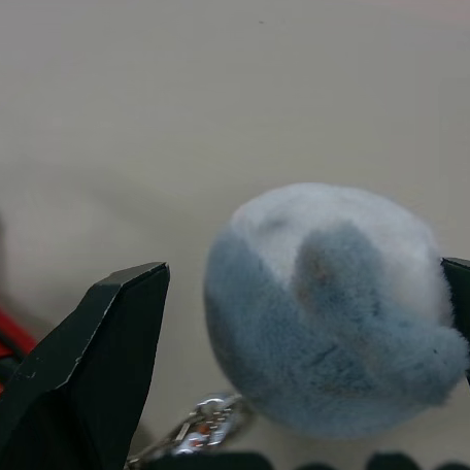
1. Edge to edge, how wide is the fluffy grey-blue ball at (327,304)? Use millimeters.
about 55 millimeters
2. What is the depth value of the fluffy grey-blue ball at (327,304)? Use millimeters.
about 74 millimeters
